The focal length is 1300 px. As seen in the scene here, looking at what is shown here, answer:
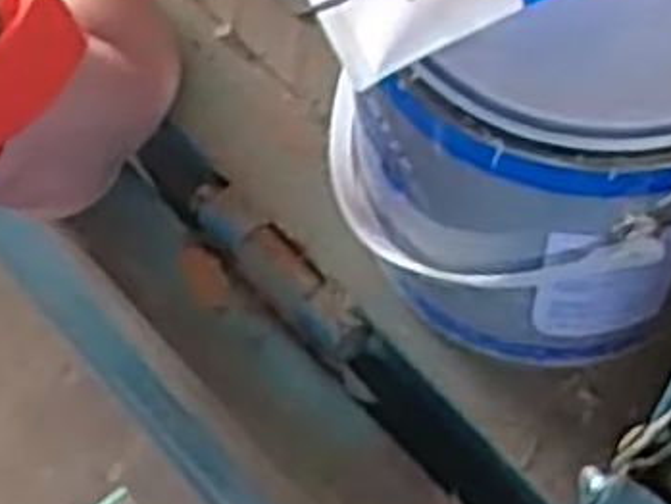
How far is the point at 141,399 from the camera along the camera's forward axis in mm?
853

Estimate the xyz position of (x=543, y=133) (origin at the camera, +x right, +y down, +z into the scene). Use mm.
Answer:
(59, -33, 364)

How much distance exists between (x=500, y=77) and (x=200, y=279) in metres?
0.214

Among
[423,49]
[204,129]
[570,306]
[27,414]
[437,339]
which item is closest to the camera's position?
[423,49]

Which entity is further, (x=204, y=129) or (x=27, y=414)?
(x=27, y=414)

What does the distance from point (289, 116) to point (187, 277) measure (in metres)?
0.080

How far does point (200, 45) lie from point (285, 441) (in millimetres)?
180

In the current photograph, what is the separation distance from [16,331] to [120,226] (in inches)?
32.12

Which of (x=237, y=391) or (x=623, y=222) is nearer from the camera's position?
(x=623, y=222)

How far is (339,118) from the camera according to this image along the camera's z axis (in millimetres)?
477

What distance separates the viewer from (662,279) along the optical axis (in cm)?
44.2

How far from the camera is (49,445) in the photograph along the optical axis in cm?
128.5

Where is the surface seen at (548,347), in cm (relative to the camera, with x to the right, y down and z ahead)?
(8.0, 3.6, 48.8)

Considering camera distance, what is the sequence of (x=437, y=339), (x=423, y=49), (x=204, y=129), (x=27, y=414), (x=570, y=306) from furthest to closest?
(x=27, y=414), (x=204, y=129), (x=437, y=339), (x=570, y=306), (x=423, y=49)

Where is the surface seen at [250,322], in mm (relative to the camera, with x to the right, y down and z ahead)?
(-34, 28, 541)

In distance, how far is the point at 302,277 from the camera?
20.87 inches

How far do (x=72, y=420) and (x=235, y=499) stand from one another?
51.9cm

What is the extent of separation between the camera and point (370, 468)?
1.659ft

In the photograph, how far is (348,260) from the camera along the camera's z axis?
524 millimetres

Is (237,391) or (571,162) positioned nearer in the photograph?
(571,162)

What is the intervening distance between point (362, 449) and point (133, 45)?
0.193 m

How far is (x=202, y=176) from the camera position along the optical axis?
554mm

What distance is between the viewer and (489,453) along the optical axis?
49.5cm
